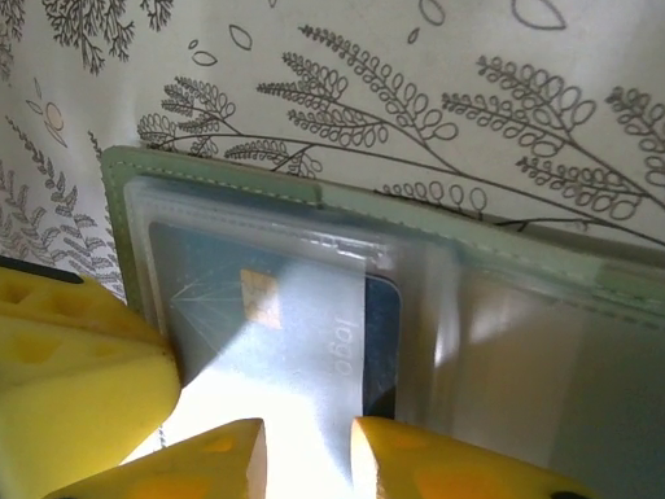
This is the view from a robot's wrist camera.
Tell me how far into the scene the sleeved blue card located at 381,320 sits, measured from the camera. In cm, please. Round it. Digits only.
9
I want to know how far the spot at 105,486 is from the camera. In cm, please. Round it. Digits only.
7
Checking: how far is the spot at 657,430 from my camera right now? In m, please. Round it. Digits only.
0.07
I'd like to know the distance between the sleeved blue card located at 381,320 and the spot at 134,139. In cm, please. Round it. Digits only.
7
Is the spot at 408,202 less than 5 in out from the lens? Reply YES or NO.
YES
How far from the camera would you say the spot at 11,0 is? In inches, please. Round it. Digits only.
5
